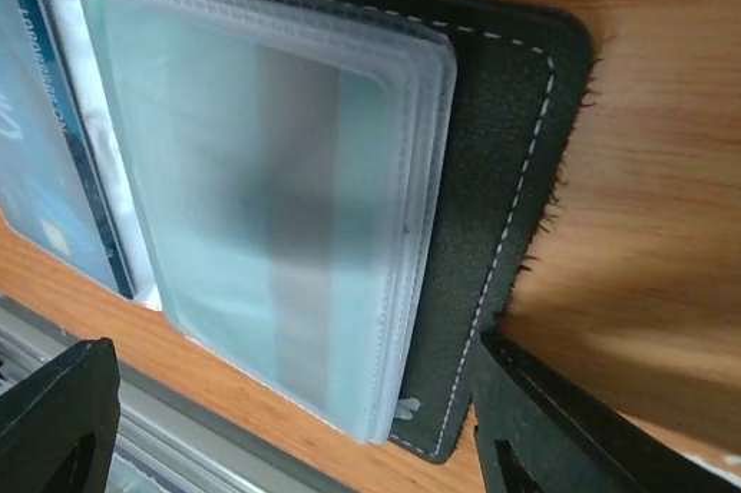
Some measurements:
To point right at the black card holder seen at (x=522, y=55), the image-frame shift for the gripper is up.
Aligning the TCP with the black card holder seen at (x=522, y=55) requires a shift to the right.
